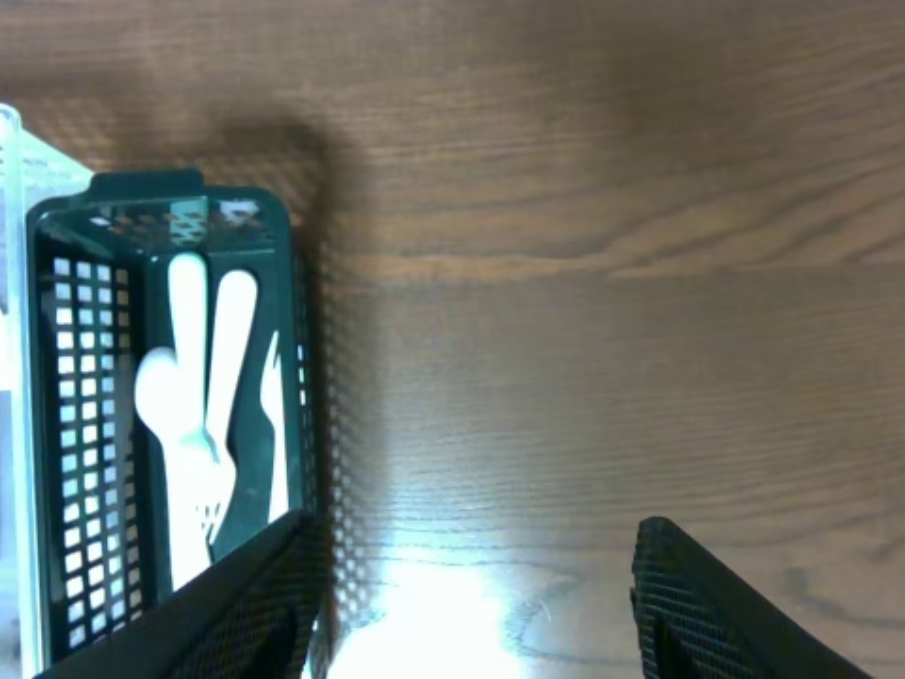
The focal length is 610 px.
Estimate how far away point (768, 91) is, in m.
0.371
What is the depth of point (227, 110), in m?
0.375
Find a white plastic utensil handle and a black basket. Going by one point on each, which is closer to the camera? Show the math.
White plastic utensil handle: at (240, 289), depth ≈ 35.8 cm
Black basket: at (110, 232), depth ≈ 31.8 cm
Compare the depths: 31.8 < 35.8
Closer: black basket
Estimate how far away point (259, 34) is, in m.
0.376
